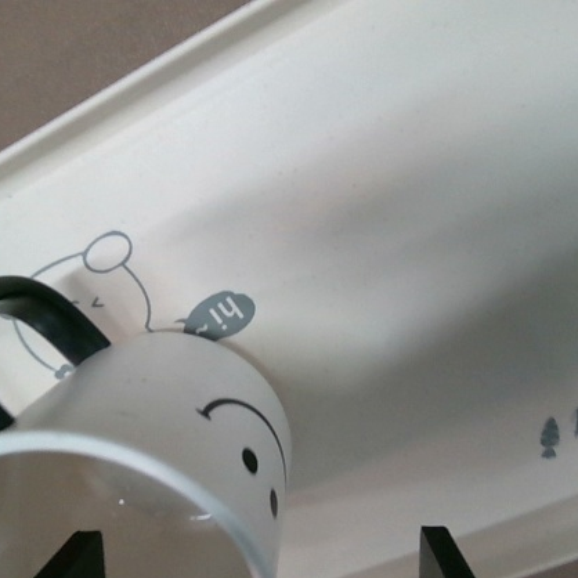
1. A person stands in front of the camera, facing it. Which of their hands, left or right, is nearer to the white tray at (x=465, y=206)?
left
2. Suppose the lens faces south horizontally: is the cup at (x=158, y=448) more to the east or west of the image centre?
east
